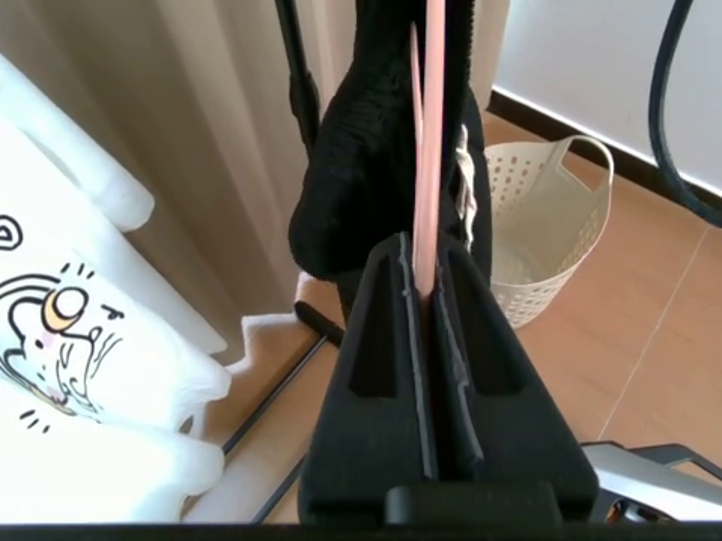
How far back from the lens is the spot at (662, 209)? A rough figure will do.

Close to 143 cm.

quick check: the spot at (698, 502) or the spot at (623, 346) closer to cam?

The spot at (698, 502).

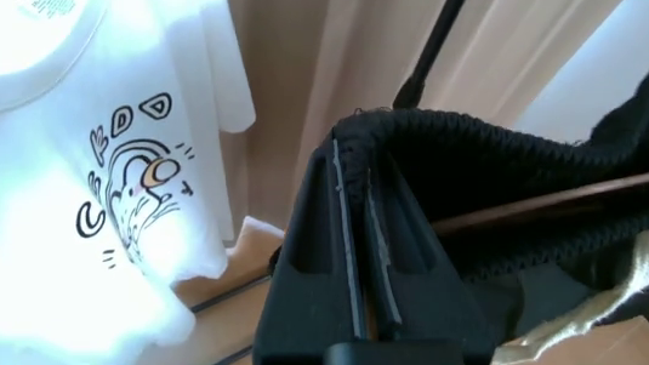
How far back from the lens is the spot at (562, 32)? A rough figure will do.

Close to 105 cm.

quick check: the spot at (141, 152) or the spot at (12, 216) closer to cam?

The spot at (12, 216).

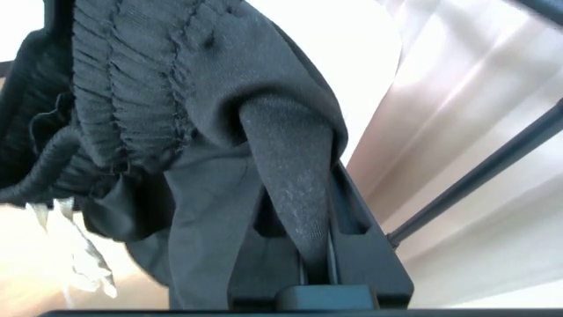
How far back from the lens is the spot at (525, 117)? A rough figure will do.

Close to 38 cm.

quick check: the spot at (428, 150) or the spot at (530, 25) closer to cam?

The spot at (530, 25).

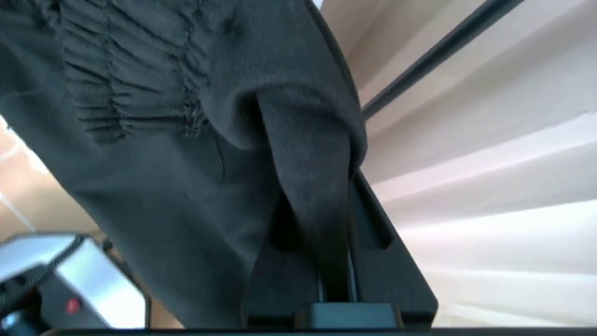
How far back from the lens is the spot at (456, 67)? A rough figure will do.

Close to 53 cm.

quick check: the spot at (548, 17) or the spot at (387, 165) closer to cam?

The spot at (548, 17).

